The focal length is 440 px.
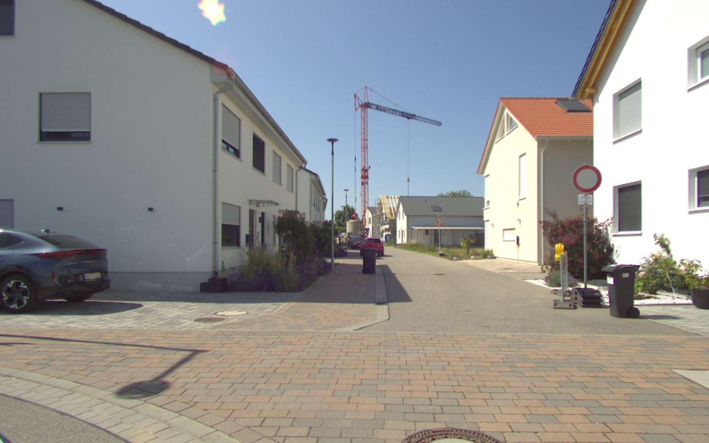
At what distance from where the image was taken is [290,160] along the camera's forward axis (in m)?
24.0

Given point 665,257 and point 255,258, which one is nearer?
point 665,257

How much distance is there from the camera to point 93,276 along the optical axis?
30.1ft

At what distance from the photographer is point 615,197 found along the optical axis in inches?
544

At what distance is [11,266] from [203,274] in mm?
4346

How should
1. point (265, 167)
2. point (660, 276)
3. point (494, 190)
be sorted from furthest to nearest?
1. point (494, 190)
2. point (265, 167)
3. point (660, 276)

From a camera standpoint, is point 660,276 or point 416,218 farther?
point 416,218

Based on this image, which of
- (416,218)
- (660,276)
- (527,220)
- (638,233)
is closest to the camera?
(660,276)

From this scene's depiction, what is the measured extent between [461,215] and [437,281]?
2067 inches

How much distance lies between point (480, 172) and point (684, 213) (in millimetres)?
19833

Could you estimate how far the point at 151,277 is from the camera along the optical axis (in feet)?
39.2

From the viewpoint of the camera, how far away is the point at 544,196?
66.4ft

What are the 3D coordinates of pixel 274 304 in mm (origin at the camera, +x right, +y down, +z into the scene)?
(-1783, 1811, 9884)

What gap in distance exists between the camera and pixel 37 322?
750cm

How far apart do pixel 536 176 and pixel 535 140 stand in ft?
5.21

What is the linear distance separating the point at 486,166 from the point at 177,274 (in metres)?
22.4

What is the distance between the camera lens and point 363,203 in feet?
262

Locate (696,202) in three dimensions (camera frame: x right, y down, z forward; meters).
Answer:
(8.14, -0.45, 10.43)

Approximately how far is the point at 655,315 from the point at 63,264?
36.6ft

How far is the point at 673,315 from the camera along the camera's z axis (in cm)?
785

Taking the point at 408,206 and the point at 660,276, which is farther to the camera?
the point at 408,206

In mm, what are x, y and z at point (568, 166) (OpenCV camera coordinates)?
(9847, -2453, 20278)

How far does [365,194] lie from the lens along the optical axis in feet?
261
